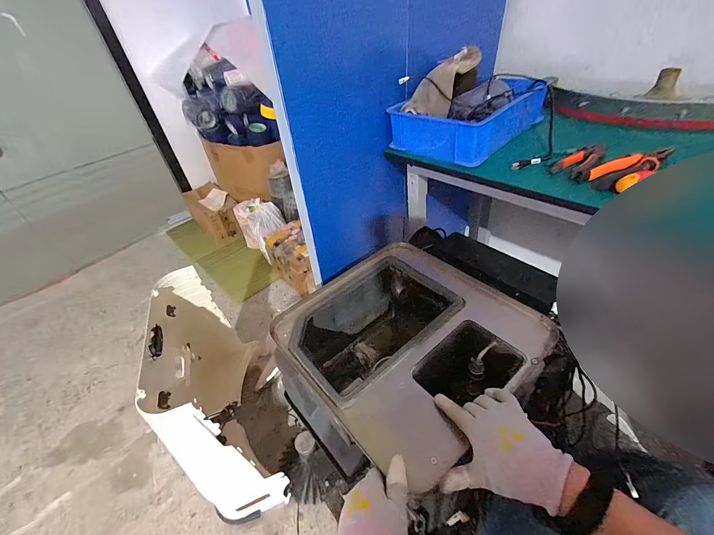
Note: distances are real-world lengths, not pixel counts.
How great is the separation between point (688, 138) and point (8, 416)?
2.133 meters

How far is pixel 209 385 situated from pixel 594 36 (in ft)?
5.152

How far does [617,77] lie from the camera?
90.6cm

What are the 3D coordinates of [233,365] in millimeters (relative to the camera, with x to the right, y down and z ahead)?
(-410, 326, 1059)

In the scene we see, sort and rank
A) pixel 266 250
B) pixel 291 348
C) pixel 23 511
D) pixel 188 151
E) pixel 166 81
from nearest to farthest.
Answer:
1. pixel 291 348
2. pixel 23 511
3. pixel 266 250
4. pixel 166 81
5. pixel 188 151

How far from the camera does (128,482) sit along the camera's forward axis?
98.5 centimetres

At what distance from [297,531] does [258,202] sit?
1.366m

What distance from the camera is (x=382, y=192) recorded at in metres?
0.982

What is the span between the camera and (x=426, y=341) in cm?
52.9

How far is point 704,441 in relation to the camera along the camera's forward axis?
687 millimetres

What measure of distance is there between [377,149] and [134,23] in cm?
158.3

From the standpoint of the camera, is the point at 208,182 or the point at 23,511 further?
the point at 208,182

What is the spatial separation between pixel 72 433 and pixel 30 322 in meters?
0.710

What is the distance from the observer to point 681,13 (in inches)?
26.57

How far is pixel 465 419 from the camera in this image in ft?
1.353

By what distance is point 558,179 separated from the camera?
1.951 ft

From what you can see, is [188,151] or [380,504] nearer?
[380,504]

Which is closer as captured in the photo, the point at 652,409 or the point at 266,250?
the point at 652,409

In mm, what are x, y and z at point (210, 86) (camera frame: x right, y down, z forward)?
(-740, -916, 1614)

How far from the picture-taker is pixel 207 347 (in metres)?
1.012

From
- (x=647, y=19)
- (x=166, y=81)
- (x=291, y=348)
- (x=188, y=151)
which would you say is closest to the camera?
(x=291, y=348)

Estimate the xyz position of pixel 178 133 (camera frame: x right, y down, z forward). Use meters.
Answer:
(-1.075, -0.811, 1.926)

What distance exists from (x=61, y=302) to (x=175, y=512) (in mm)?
1247
